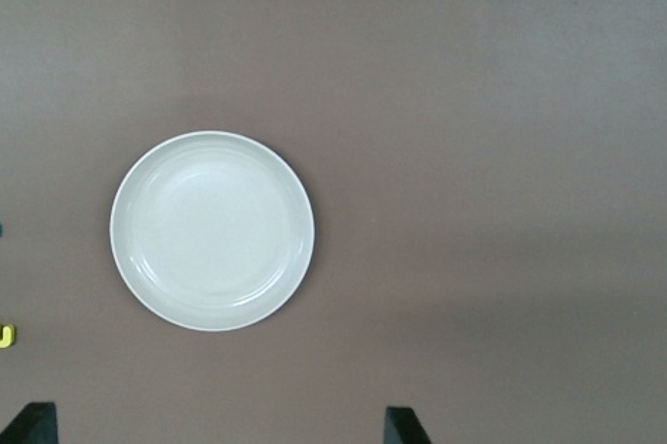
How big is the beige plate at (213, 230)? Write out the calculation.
True span ≈ 20.0 cm
Edge pixels: (109, 231), (314, 231)
Span in the image = 314 − 109 = 205 px
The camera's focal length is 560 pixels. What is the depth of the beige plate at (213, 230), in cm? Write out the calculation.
Distance from the camera = focal length × true span ÷ span in the image = 560 × 20.0 ÷ 205 = 54.6 cm
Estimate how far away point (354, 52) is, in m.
0.53
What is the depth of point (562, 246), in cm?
55.6
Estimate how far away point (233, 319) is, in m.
0.56
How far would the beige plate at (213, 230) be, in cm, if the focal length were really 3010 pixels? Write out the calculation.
Distance from the camera = focal length × true span ÷ span in the image = 3010 × 20.0 ÷ 205 = 293.7 cm
